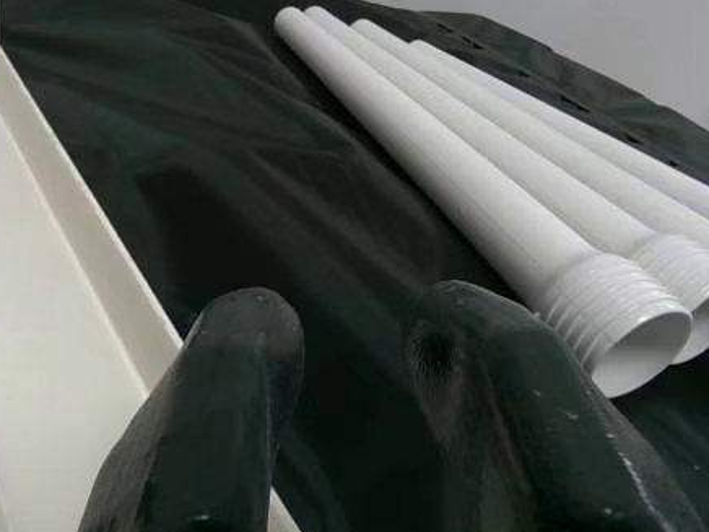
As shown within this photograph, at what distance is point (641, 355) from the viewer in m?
0.27

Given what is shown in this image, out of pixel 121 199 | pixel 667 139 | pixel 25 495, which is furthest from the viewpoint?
pixel 667 139

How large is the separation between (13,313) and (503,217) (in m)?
0.21

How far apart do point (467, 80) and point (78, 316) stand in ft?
1.14

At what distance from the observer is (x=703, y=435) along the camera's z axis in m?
0.28

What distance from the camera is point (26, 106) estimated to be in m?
0.27

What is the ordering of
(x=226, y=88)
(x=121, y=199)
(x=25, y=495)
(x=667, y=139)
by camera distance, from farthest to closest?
(x=667, y=139) > (x=226, y=88) > (x=121, y=199) > (x=25, y=495)

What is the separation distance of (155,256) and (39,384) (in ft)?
0.27

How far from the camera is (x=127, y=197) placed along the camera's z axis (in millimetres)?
289

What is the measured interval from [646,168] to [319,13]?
28.1cm

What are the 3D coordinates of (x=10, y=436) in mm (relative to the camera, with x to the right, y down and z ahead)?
(-93, 46, 174)

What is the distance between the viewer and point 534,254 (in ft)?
0.98

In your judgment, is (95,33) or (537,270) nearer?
(537,270)

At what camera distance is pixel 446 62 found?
51.8 centimetres

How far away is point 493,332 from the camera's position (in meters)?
0.08

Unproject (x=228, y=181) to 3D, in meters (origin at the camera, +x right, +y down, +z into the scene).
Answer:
(-0.061, -0.042, 0.325)

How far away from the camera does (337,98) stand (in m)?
0.45

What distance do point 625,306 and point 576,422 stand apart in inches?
8.51

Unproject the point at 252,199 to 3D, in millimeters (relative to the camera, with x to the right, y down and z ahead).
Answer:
(-48, -32, 319)

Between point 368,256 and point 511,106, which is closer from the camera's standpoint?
point 368,256

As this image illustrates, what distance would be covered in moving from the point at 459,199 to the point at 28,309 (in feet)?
0.69

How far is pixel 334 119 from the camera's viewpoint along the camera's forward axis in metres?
0.42
